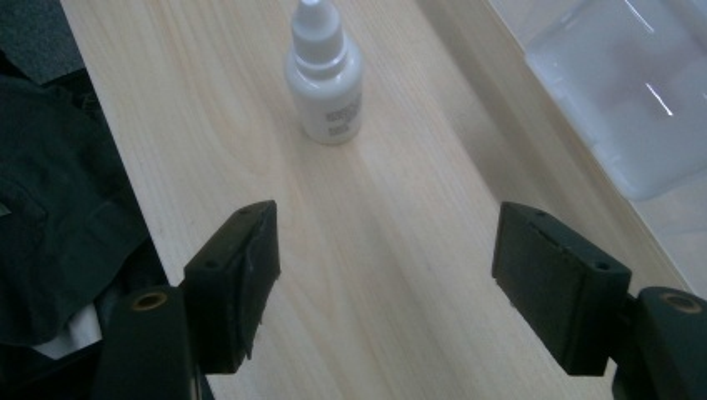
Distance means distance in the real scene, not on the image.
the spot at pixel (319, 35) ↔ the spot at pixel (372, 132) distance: 0.075 metres
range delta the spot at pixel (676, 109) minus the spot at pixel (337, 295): -0.056 metres
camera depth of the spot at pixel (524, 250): 0.087 metres
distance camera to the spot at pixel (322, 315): 0.164 metres
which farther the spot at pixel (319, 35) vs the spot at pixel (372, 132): The spot at pixel (372, 132)
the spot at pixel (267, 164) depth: 0.179 metres
